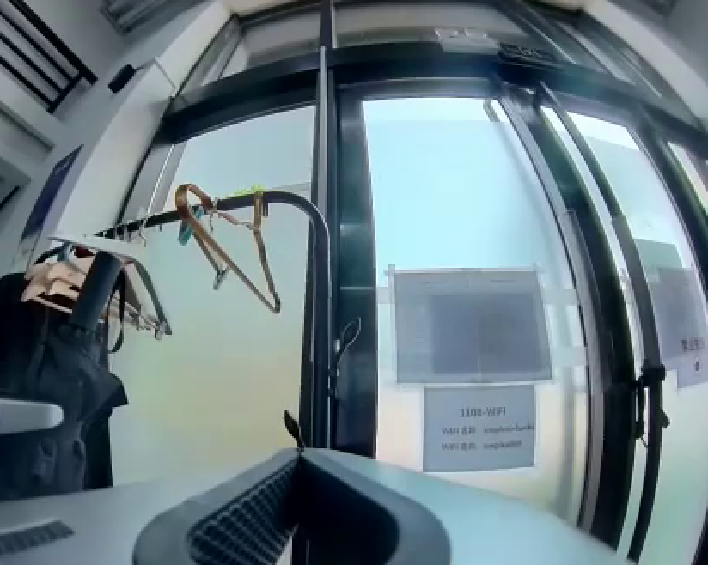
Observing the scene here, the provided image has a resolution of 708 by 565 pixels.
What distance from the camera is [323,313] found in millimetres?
374

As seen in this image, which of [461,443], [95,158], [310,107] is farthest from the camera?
[310,107]

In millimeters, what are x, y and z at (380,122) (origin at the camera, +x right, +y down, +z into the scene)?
(119, -625, 966)

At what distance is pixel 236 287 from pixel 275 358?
269 mm

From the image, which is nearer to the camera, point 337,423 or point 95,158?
point 337,423

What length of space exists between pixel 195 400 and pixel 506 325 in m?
0.909

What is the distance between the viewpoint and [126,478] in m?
0.526

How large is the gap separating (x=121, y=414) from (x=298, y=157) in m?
1.200

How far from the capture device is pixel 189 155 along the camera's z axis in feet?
3.693

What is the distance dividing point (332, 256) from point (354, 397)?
36.8 centimetres

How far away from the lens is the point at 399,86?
1.044 metres

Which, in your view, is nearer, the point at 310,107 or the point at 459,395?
the point at 459,395

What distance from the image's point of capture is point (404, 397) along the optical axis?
603 millimetres

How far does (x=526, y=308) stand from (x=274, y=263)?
0.740 metres

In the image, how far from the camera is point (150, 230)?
0.459 meters

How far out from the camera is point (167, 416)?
61.6 cm

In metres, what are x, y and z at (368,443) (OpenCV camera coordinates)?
(0.047, 0.389, 0.564)

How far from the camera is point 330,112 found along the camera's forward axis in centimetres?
92.2

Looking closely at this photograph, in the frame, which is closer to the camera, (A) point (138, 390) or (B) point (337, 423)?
(B) point (337, 423)

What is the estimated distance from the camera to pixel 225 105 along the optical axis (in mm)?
1093

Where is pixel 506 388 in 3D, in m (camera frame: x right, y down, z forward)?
(0.391, 0.254, 0.591)

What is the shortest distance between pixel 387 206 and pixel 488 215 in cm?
31.1

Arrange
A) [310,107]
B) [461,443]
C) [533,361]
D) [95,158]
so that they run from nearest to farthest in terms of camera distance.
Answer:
[461,443], [533,361], [95,158], [310,107]
